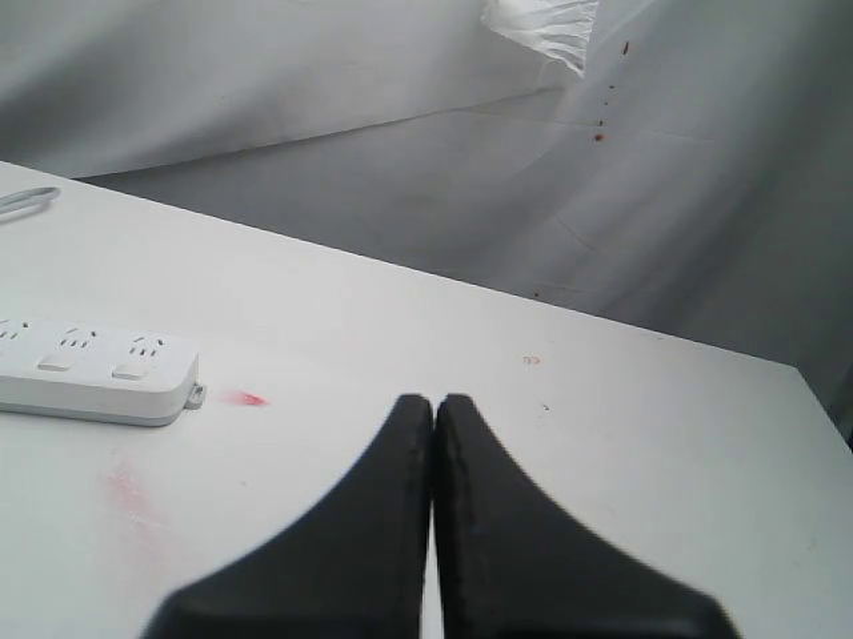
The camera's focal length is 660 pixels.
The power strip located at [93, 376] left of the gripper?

yep

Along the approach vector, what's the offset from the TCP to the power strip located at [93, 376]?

258 mm

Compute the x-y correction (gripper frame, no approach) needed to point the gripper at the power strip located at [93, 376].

198 mm left, 113 mm down

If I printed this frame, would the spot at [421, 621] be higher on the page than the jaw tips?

nope

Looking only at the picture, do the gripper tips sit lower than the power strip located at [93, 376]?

yep

